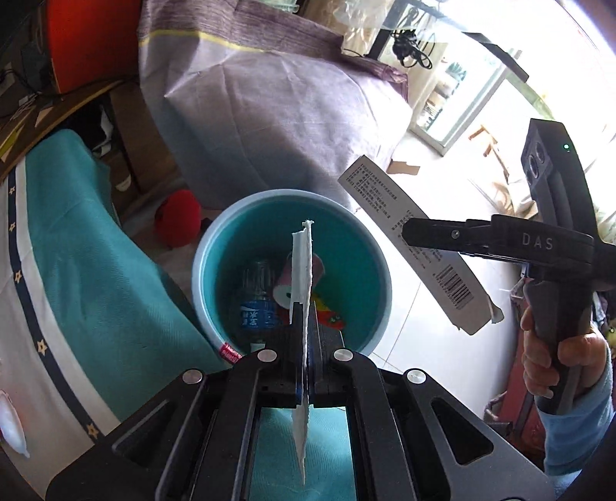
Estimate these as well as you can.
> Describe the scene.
A black gripper holds a thin, pale, torn-edged item over a round teal bin with some trash inside. On the right, a hand grips another black device marked DAS, with a white printed box by its jaws. Teal and grey fabrics lie around the bin, and bright light comes from the upper right.
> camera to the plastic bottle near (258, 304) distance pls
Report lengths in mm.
That's 351 mm.
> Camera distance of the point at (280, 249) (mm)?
Roughly 391 mm from the viewpoint.
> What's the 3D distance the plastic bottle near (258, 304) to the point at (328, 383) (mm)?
293 mm
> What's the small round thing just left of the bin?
It's a fuzzy-looking red ball-shaped object.
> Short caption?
Gripper above a teal trash bin
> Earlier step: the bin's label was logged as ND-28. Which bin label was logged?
ND-28
